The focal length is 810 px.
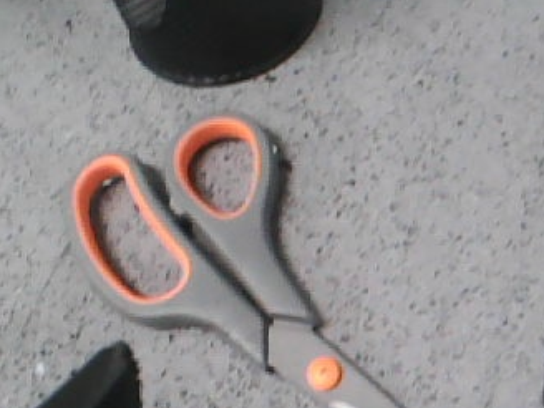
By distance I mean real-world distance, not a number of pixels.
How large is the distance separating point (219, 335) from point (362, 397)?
5.0 cm

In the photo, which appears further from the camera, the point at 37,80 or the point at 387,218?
the point at 37,80

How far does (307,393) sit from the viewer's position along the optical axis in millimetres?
245

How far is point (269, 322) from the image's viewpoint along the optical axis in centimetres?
25.8

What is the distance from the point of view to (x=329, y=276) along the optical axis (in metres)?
0.268

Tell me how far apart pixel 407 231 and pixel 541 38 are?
0.098 meters

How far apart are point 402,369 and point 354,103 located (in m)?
0.108

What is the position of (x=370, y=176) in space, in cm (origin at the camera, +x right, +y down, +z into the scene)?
(3.5, -1.0, 28.6)

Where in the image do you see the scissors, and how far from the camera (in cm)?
[249,304], 25.9 cm

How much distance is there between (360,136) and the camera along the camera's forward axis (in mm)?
297

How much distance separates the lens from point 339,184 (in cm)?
28.7

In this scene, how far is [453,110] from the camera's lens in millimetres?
294

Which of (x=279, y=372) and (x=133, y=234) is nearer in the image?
(x=279, y=372)

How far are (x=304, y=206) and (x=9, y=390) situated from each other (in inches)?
4.43

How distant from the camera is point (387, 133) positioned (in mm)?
295

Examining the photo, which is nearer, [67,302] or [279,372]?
[279,372]

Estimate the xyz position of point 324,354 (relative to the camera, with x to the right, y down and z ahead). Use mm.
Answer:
(16, 45, 247)

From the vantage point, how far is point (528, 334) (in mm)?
241
